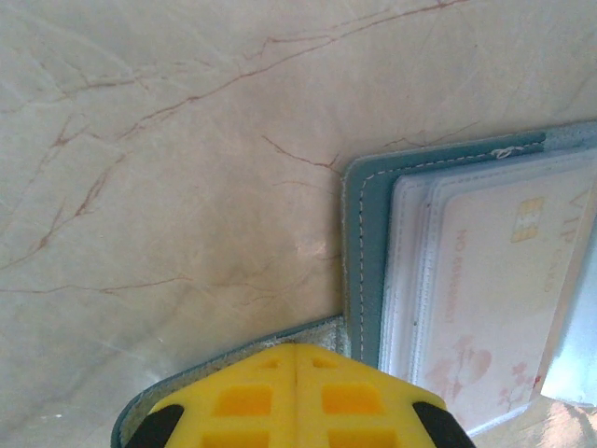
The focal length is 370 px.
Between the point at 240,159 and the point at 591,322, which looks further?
the point at 591,322

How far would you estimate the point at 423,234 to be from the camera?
0.084 metres

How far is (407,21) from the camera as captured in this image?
0.239 feet

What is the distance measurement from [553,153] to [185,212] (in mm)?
91

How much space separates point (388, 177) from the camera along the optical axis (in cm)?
8.0

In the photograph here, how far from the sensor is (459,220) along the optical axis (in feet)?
0.281

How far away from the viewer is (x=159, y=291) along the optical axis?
75mm

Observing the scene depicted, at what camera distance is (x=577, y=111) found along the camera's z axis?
0.327 feet

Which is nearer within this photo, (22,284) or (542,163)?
(22,284)

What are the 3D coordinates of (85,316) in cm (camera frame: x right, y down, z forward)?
(-4.1, 1.8, 7.1)

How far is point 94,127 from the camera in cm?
6.0

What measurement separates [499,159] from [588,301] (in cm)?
6.7

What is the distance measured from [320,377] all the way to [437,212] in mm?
44

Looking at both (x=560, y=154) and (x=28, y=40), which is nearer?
(x=28, y=40)

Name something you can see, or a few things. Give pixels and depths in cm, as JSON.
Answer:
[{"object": "pale card", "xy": [485, 280], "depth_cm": 9.7}, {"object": "marbled table", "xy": [187, 187], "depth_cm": 7.0}, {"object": "wallet", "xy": [364, 261], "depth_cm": 8.5}]

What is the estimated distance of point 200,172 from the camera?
69 millimetres

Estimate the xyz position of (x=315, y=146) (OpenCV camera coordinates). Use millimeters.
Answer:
(5, -16, 76)

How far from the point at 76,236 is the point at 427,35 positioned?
3.14 inches
